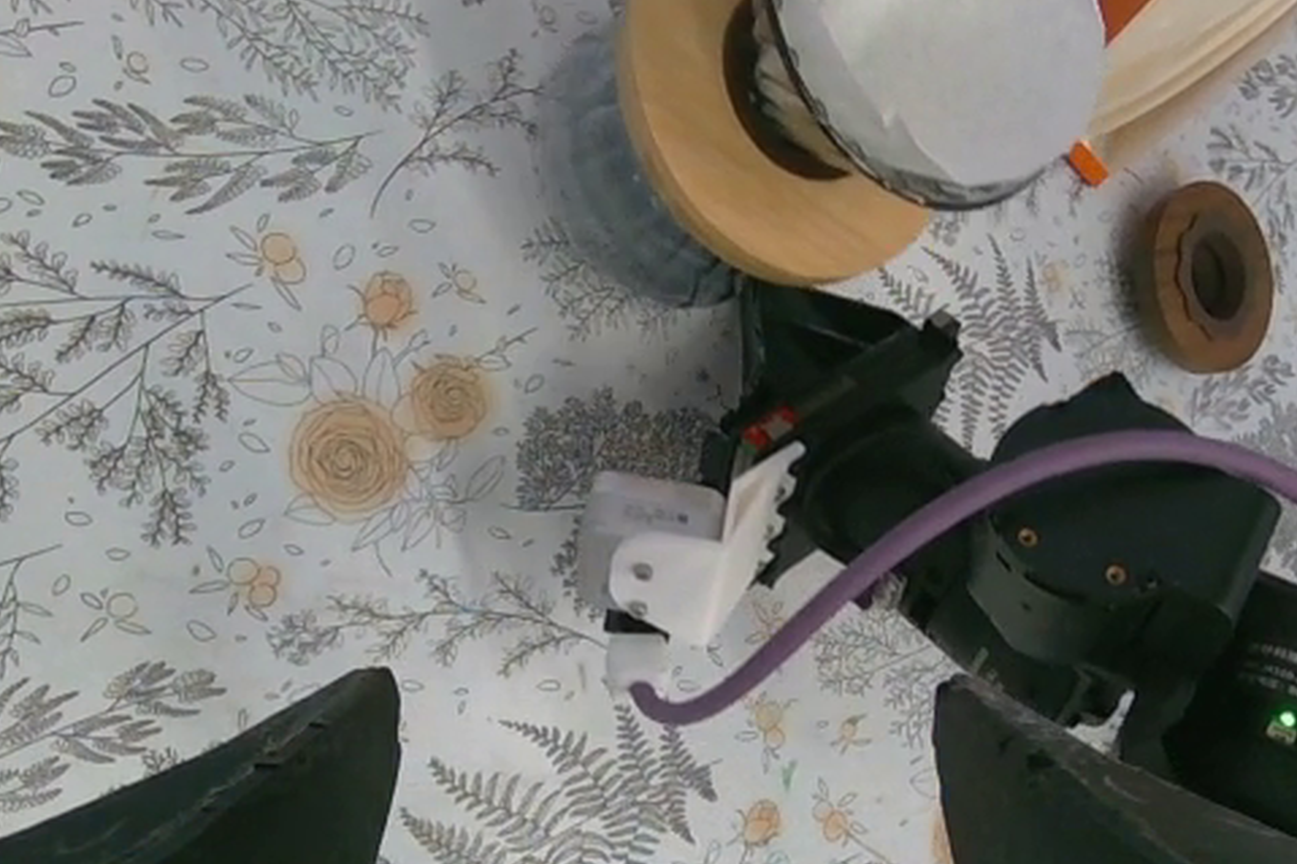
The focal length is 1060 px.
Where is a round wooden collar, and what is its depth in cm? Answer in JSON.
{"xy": [1200, 269], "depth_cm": 55.8}
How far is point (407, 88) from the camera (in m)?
0.37
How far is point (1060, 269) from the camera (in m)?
0.53
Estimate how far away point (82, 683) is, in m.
0.32
